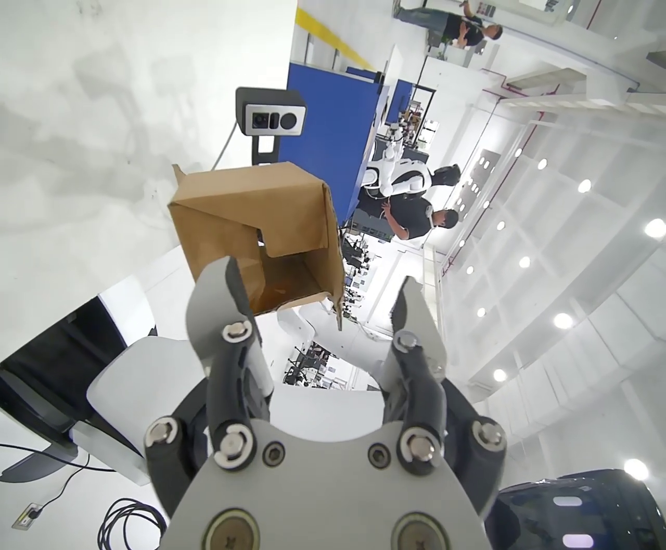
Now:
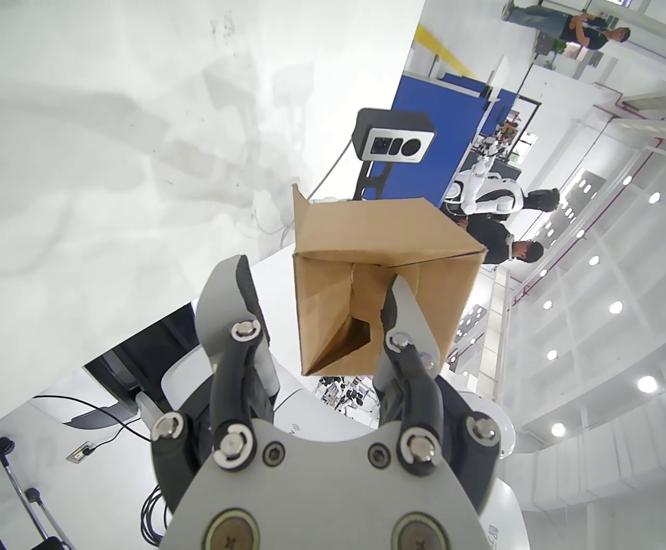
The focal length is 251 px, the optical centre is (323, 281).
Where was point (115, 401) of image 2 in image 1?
[48, 443]
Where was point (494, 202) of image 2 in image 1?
[406, 182]
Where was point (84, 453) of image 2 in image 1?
[31, 517]
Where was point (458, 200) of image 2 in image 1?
[376, 185]
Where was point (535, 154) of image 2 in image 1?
[439, 140]
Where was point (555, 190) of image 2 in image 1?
[456, 166]
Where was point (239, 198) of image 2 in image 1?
[133, 189]
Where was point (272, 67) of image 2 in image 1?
[146, 57]
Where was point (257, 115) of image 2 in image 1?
[138, 103]
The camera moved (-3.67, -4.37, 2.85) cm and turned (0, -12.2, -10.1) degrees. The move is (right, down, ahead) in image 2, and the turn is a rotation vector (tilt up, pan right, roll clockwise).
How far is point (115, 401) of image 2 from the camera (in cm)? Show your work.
Same point in image 1: (48, 443)
Lens distortion: too large to triangulate
Estimated depth ≈ 71.6 cm
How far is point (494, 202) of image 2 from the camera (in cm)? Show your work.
Same point in image 1: (406, 182)
Lens distortion: small
Without the rotation = (406, 182) rotated by (0, 12.2, 10.1) degrees = (489, 194)
Shift in y = 194 - 202 = -8 px, too small to triangulate
Estimated depth ≈ 190.7 cm
